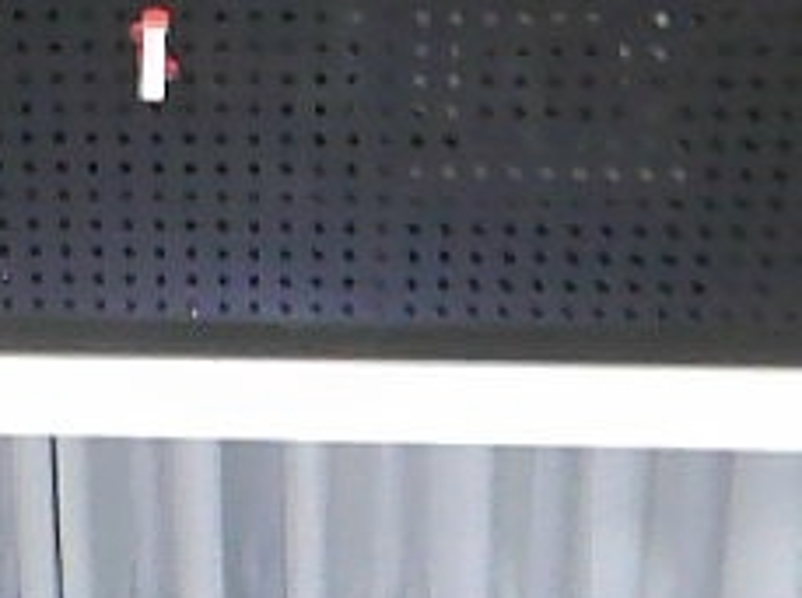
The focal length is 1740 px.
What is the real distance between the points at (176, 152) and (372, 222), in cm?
10.5
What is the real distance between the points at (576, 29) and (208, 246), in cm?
21.3
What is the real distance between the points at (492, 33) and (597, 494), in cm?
101.8
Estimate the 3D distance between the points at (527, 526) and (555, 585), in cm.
8.6
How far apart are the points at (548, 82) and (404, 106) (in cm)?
7.0
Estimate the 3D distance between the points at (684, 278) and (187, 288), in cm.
25.6
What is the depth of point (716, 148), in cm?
85.1
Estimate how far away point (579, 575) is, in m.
1.827
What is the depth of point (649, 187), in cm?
86.1
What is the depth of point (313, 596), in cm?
179.5
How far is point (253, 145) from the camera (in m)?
0.867
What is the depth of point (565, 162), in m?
0.855
